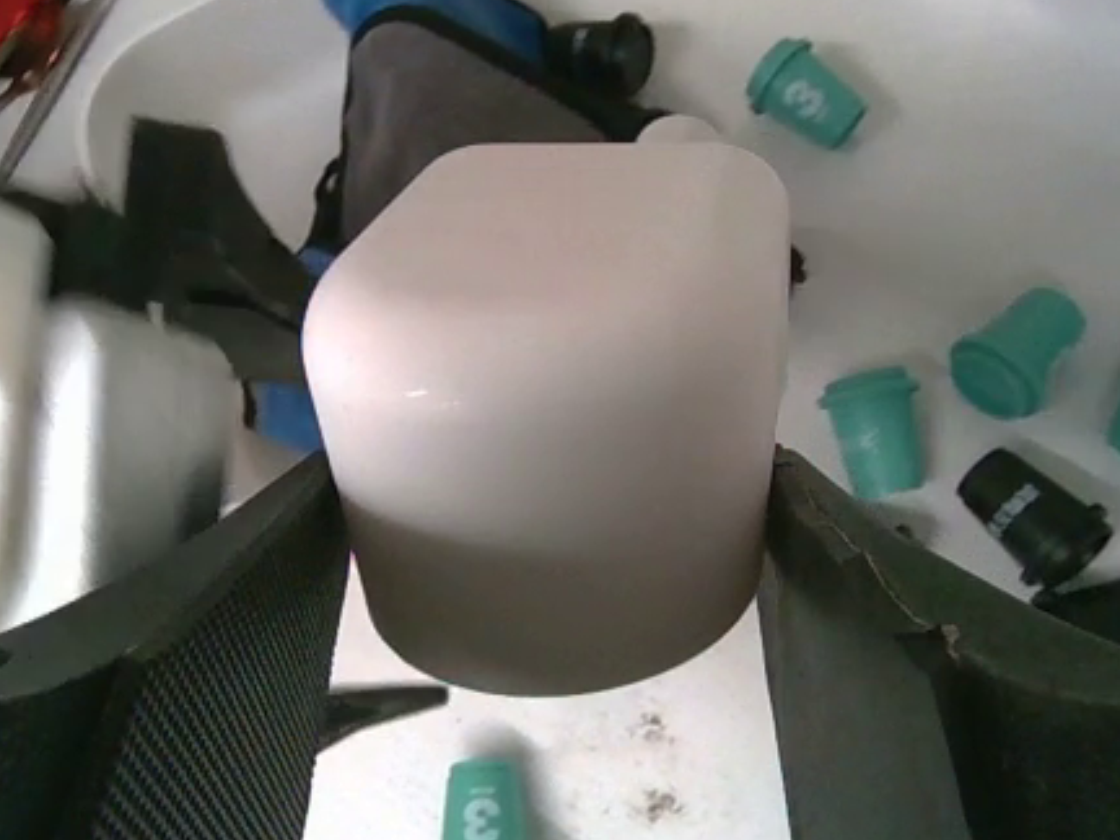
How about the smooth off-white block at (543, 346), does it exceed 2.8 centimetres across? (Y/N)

Y

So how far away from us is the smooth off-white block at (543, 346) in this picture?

0.110 metres

